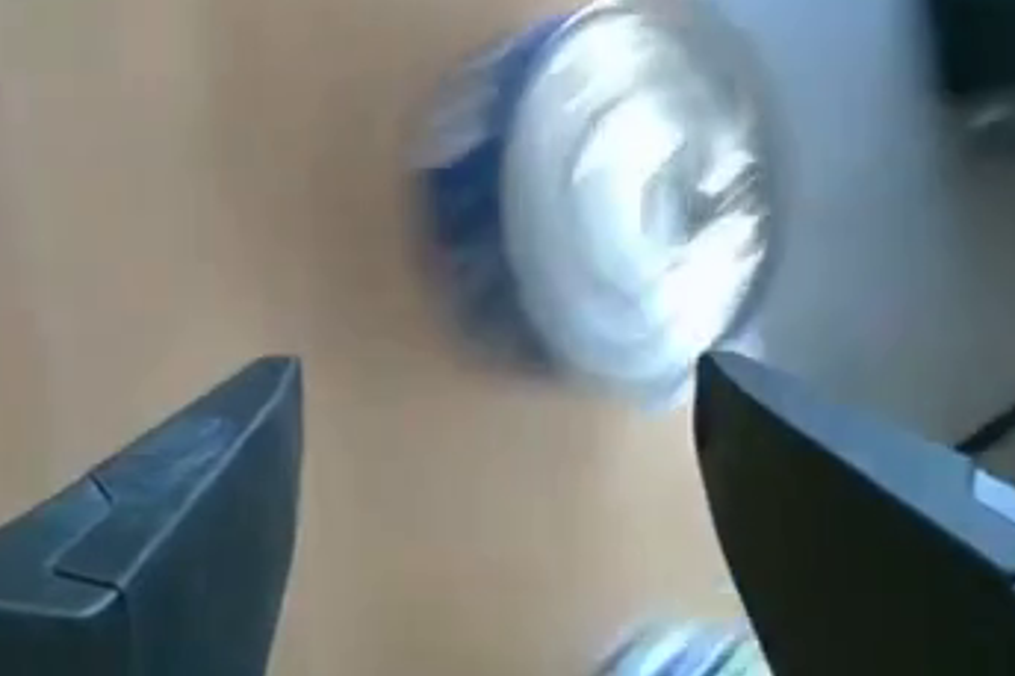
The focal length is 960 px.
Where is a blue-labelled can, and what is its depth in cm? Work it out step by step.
Pixel: (597, 181)
Opposite edges: (571, 16), (635, 400)
Size in the image = √((635 - 571)² + (400 - 16)²) = 389 px
Real size ≈ 8.0 cm
Distance = focal length × real size / size in the image = 960 × 8.0 / 389 = 19.7 cm
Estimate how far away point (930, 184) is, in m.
2.516
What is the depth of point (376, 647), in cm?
19.3
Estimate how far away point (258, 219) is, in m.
0.181
